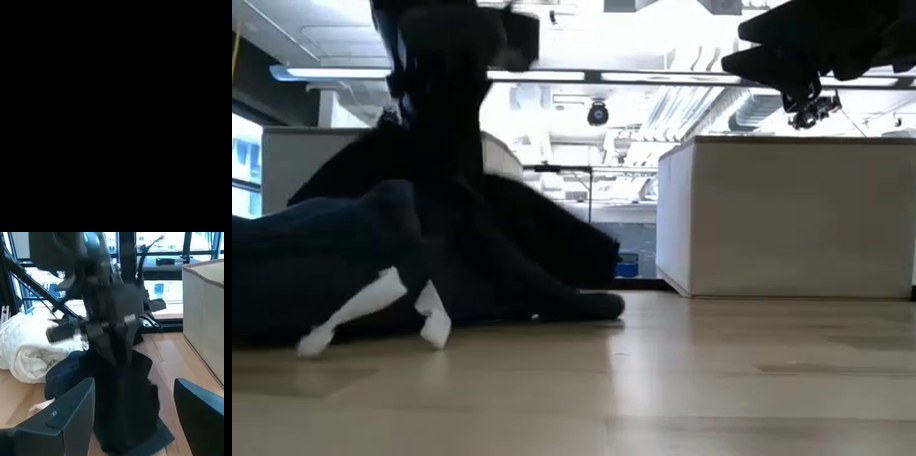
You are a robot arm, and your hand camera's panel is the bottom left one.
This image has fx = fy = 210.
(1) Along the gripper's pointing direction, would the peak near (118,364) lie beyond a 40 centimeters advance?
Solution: No
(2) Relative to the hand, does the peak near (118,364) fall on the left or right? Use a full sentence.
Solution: Relative to the end effector, the peak near (118,364) falls on the left.
